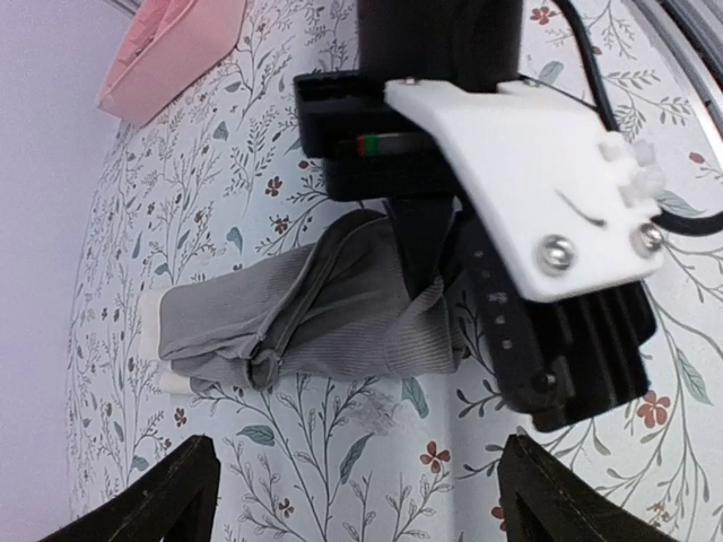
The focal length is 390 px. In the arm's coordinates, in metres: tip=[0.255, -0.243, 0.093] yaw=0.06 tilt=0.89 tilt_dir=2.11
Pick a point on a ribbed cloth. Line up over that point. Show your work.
Ribbed cloth: pixel (324, 309)
Going straight down, the gripper lands at: (456, 426)
Gap right in the picture ≈ -0.066 m
Gap up in the picture ≈ 0.062 m
Picture right, in the arm's axes = (cos(yaw), sin(yaw)) = (cos(0.06), sin(0.06)) = (0.998, 0.060)
Picture up, in the arm's axes = (-sin(yaw), cos(yaw)) = (-0.060, 0.998)
Move = gap right · picture right + gap up · picture up = -0.066 · (0.998, 0.060) + 0.062 · (-0.060, 0.998) = (-0.070, 0.058) m
New position = tip + move = (0.255, -0.243) + (-0.070, 0.058) = (0.185, -0.185) m
Distance to move = √((-0.070)² + 0.058²) = 0.091 m
Lined up to begin with (within 0.02 m)? 0.091 ≥ 0.02, so no
